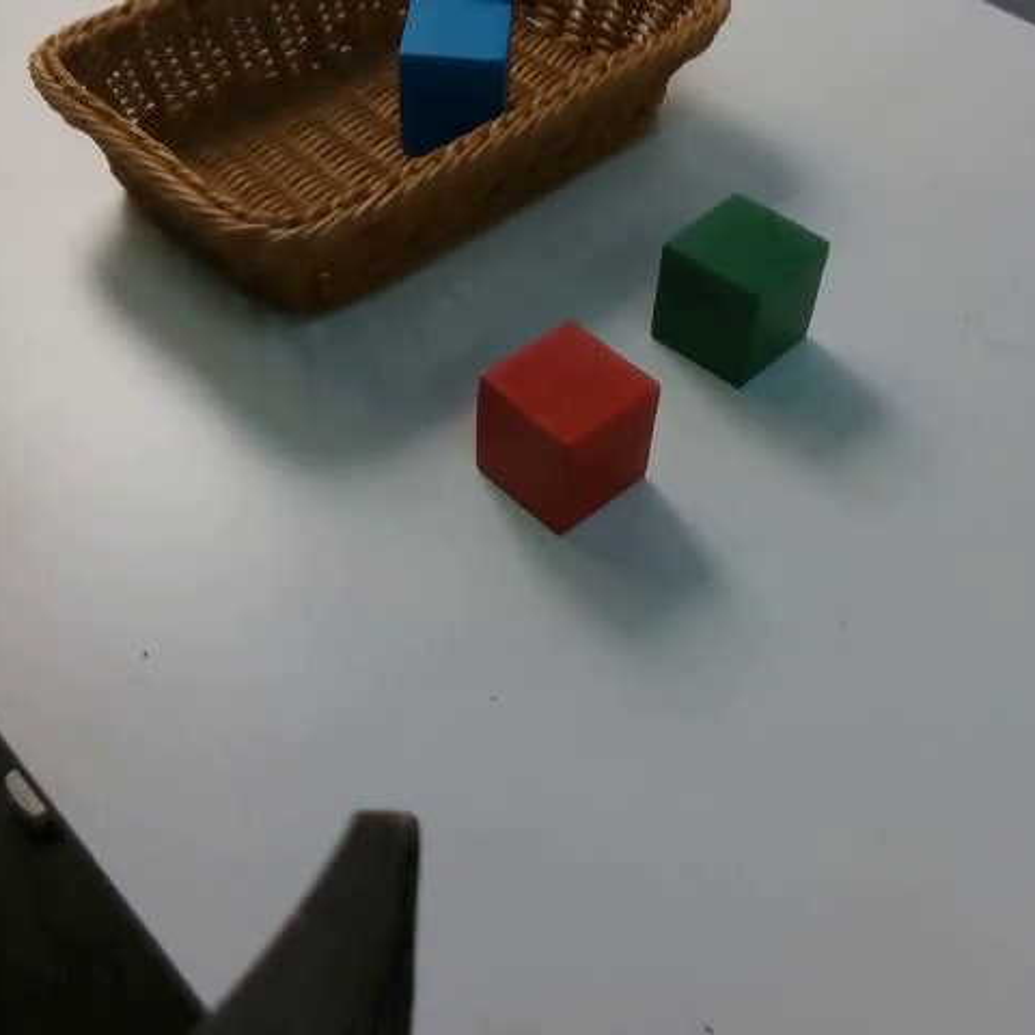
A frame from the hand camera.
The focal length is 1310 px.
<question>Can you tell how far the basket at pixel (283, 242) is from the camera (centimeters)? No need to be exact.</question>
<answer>Approximately 51 cm</answer>
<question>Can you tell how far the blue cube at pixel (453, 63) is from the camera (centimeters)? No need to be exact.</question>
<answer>Approximately 60 cm</answer>
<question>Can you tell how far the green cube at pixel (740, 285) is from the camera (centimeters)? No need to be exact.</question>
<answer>Approximately 52 cm</answer>
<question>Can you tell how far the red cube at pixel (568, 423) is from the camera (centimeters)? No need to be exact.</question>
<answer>Approximately 47 cm</answer>
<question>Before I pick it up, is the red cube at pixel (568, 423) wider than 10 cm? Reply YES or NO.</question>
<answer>NO</answer>
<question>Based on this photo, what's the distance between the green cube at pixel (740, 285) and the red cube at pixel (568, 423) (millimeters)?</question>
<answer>Approximately 107 mm</answer>
